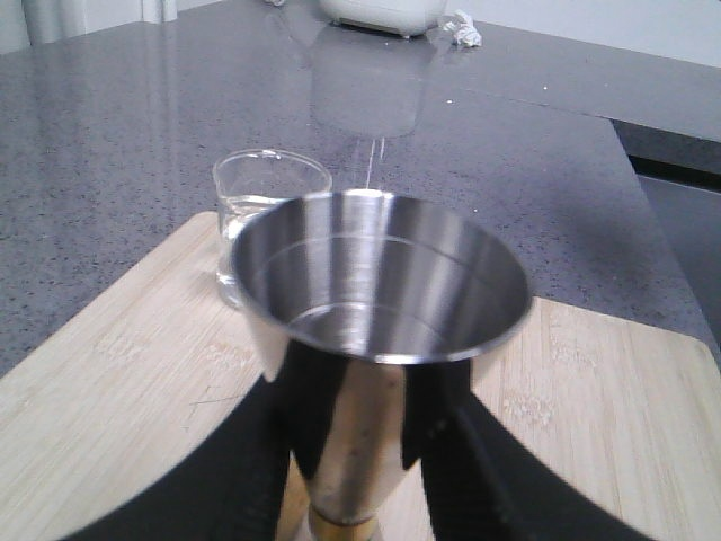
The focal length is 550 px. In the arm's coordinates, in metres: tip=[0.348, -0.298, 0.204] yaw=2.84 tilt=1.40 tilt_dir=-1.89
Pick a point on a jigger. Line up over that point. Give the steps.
Jigger: at (374, 292)
Going straight down, the gripper lands at: (359, 405)
Offset right in the image ≈ 0.001 m
Offset up in the image ≈ 0.011 m
Image right, in the arm's axes = (cos(yaw), sin(yaw)) = (cos(2.84), sin(2.84)) = (-0.955, 0.297)
Image up, in the arm's axes = (-sin(yaw), cos(yaw)) = (-0.297, -0.955)
Move = offset right × image right + offset up × image up = 0.001 × (-0.955, 0.297) + 0.011 × (-0.297, -0.955) = (-0.004, -0.010) m
Target = tip + move = (0.348, -0.298) + (-0.004, -0.010) = (0.344, -0.308) m
Length of the move = √((-0.004)² + (-0.010)²) = 0.011 m
Lined up before the move (within 0.02 m)? 0.011 < 0.02, so yes
